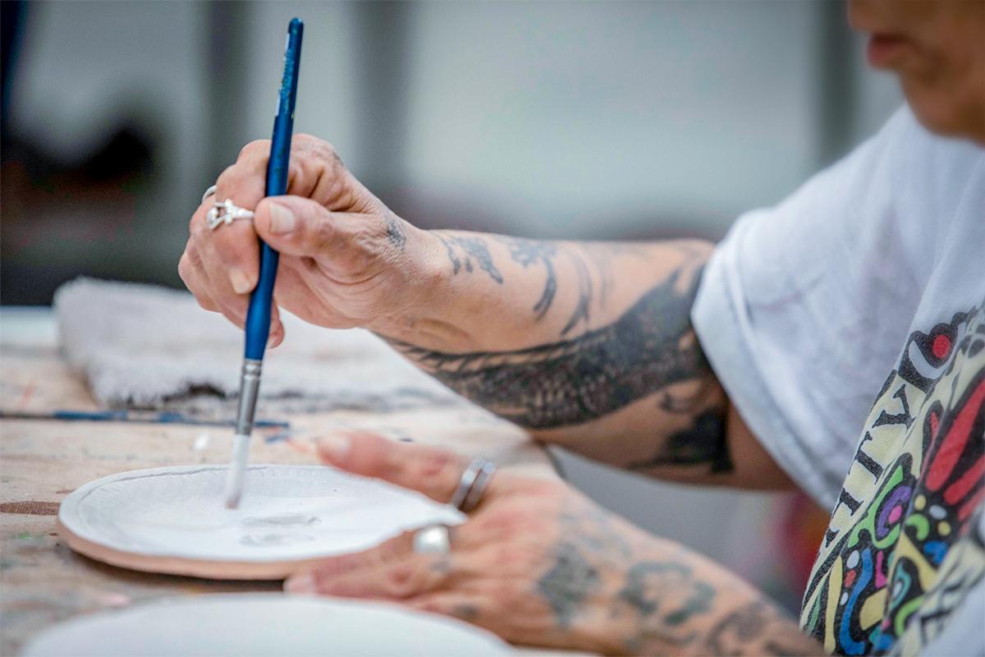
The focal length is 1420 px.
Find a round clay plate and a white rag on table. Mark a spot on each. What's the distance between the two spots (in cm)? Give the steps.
Round clay plate: at (241, 533), depth ≈ 52.3 cm
White rag on table: at (211, 349), depth ≈ 88.7 cm
Gap across the image ≈ 10.4 cm
Depth gap = 88.7 − 52.3 = 36.4 cm
Distance = √(gap across the image² + depth gap²) = √(10.4² + 36.4²) = 37.9 cm
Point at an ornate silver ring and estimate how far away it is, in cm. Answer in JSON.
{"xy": [473, 484], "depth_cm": 49.9}
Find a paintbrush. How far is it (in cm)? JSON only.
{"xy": [265, 266], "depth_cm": 56.3}
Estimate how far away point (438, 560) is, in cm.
48.7
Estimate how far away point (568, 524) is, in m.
0.489
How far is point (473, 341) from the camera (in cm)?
70.6
